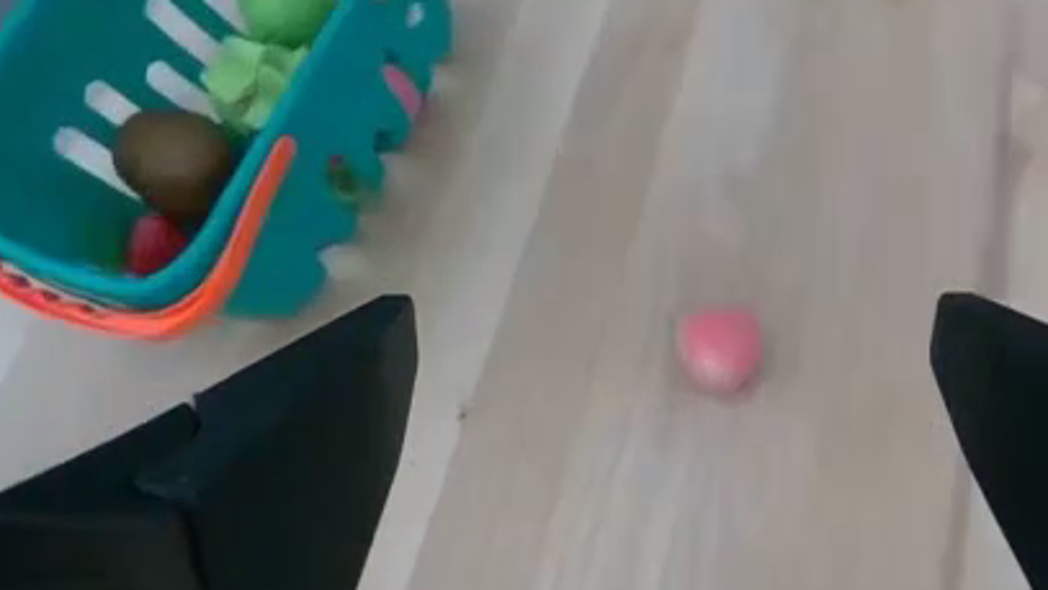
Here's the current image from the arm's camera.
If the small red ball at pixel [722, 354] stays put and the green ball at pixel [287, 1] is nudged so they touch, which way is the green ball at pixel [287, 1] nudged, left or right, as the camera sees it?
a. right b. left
a. right
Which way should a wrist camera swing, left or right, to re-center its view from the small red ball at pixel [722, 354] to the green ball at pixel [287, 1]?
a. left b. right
a. left
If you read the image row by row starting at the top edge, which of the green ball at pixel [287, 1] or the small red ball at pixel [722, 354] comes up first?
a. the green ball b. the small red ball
a. the green ball
